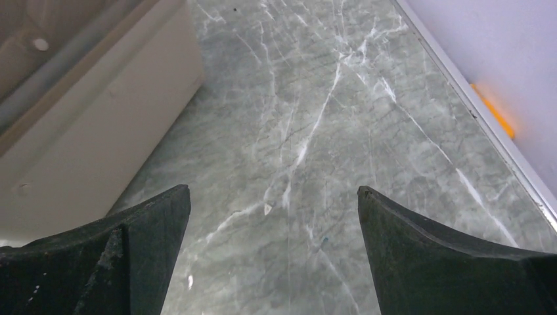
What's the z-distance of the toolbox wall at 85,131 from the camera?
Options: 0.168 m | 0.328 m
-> 0.168 m
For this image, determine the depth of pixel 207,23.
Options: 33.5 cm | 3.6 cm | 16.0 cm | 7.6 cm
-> 33.5 cm
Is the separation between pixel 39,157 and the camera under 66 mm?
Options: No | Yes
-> No
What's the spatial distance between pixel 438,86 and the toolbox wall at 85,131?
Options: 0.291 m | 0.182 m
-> 0.291 m
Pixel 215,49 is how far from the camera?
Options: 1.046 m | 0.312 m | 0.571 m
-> 0.312 m
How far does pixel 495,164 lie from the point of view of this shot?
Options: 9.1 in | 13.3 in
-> 9.1 in
